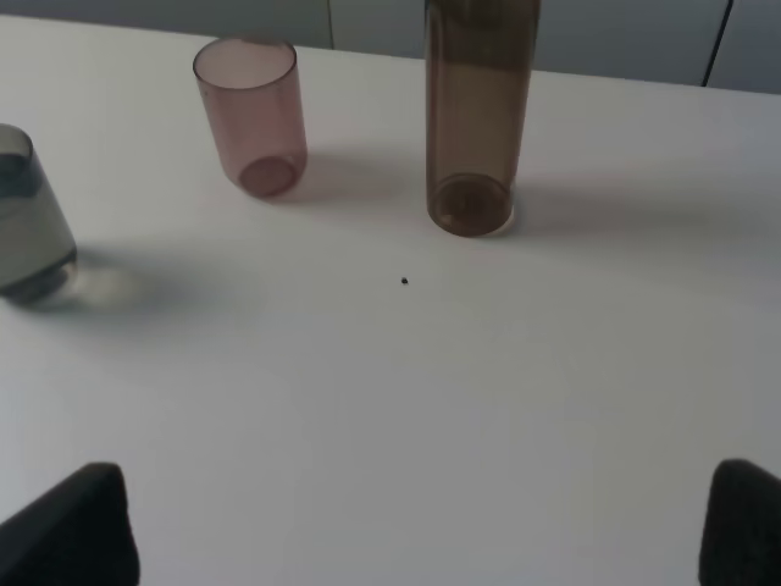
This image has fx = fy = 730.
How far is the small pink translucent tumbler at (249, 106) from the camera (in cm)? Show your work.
Physical size ≈ 10.5 cm
Endpoints: (242, 39), (259, 198)
Apparent size = √((259 − 242)² + (198 − 39)²) = 160 px
Distance = focal length × physical size ÷ apparent size = 730 × 10.5 ÷ 160 = 47.9 cm
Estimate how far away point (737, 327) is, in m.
0.429
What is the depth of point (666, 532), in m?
0.352
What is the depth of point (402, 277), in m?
0.465
